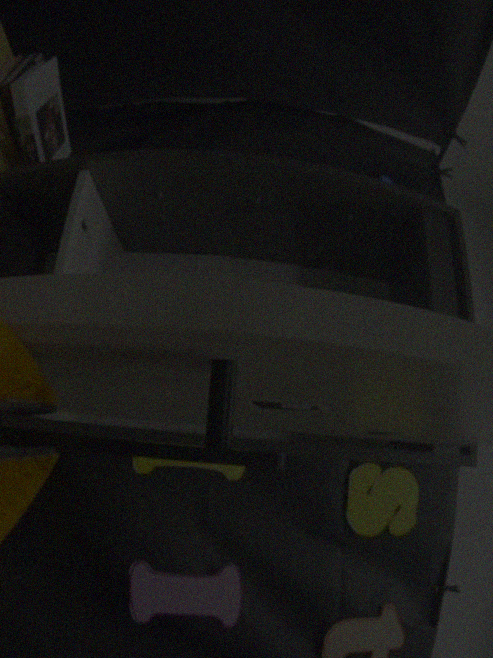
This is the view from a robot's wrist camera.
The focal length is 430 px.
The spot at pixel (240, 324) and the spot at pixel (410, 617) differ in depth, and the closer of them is the spot at pixel (240, 324).
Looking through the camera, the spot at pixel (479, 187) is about 135 cm away.
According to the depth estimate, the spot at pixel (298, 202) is 64 cm from the camera.
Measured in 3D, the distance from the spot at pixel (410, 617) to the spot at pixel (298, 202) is 114 cm.
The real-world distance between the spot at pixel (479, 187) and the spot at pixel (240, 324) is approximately 173 cm.
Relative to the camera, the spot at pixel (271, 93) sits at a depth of 107 cm.
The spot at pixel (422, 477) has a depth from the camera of 108 cm.
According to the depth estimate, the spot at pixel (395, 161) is 115 cm from the camera.
